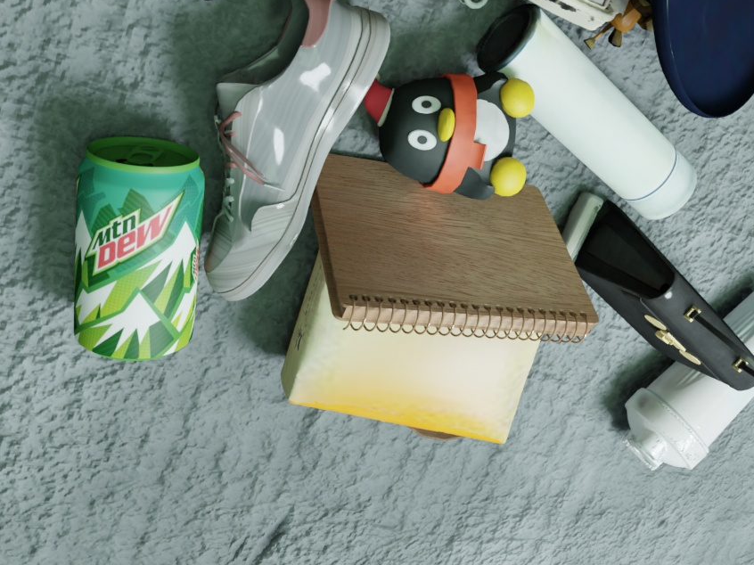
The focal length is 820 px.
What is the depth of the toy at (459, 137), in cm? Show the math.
Opposite edges: (363, 101), (534, 101)
Real span parallel to the image plane ≈ 13.2 cm
Span in pixels = 534 - 363 = 171 px
Depth = focal length · real span / span in pixels = 820 · 13.2 / 171 = 63.3 cm
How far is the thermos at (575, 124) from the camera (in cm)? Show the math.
Opposite edges: (492, 23), (679, 209)
Real span parallel to the image plane ≈ 22.4 cm
Span in pixels = √((679 - 492)² + (209 - 23)²) = 264 px
Depth = focal length · real span / span in pixels = 820 · 22.4 / 264 = 69.6 cm
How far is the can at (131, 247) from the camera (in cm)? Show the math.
Opposite edges: (143, 137), (129, 360)
Real span parallel to the image plane ≈ 15.9 cm
Span in pixels = √((143 - 129)² + (360 - 137)²) = 223 px
Depth = focal length · real span / span in pixels = 820 · 15.9 / 223 = 58.5 cm
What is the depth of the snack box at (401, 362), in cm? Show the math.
Opposite edges: (295, 326), (519, 403)
Real span parallel to the image plane ≈ 19.6 cm
Span in pixels = √((519 - 295)² + (403 - 326)²) = 237 px
Depth = focal length · real span / span in pixels = 820 · 19.6 / 237 = 67.8 cm
